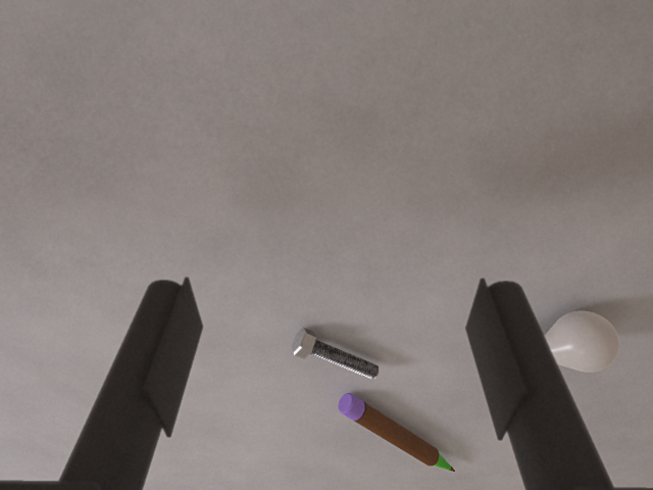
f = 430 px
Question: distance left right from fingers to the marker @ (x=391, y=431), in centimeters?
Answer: 3.6 centimeters to the right, more or less.

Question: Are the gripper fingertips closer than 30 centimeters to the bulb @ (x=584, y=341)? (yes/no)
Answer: yes

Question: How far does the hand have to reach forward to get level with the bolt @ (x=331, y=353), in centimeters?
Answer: Something like 4.1 centimeters.

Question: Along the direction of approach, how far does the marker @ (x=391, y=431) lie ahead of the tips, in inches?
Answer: Roughly 1.5 inches.

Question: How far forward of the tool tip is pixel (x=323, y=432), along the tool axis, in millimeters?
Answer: 49 millimeters more.

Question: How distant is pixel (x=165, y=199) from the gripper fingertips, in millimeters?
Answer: Close to 83 millimeters.

